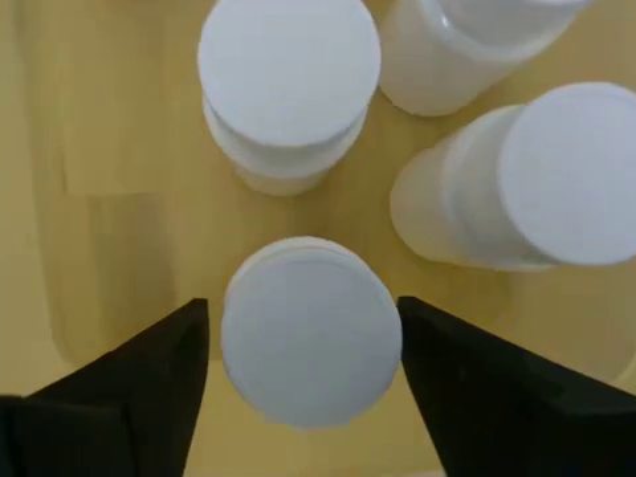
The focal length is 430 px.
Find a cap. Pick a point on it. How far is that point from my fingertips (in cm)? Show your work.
Where the fingertips would meet: pixel (308, 318), depth: about 11.0 cm
Cap: pixel (590, 163), depth: about 8.0 cm
Forward = object depth - fingertip depth = 8.0 - 11.0 = -3.0 cm
Right of the fingertips: about 5.1 cm
Down from the fingertips: about -3.4 cm
Total distance = sqrt(forward^2 + right^2 + down^2) = sqrt((-3.0)^2 + 5.1^2 + (-3.4)^2) = 6.8 cm
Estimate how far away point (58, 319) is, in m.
0.156
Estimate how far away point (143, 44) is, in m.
0.155
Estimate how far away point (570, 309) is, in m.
0.151
